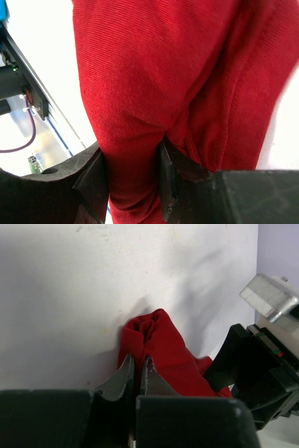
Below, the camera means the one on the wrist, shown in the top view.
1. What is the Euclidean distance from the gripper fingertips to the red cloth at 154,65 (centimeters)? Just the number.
7.5
